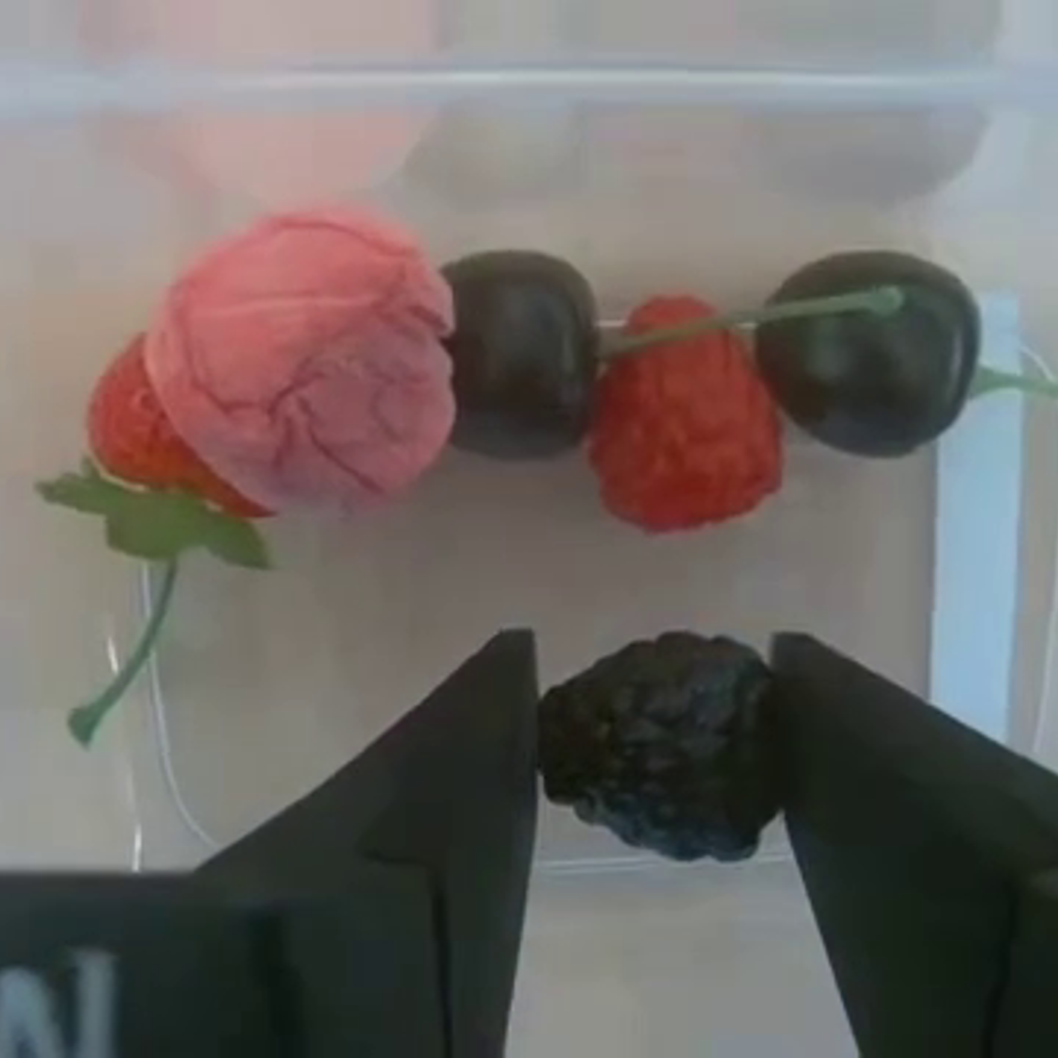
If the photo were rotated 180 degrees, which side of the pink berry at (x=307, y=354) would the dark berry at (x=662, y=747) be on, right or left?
left
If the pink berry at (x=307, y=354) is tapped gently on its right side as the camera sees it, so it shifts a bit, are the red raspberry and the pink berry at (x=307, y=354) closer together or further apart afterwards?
further apart
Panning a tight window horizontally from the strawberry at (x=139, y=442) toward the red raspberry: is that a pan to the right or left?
right
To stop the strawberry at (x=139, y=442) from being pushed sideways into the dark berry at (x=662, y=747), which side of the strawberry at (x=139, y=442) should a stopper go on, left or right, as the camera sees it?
right
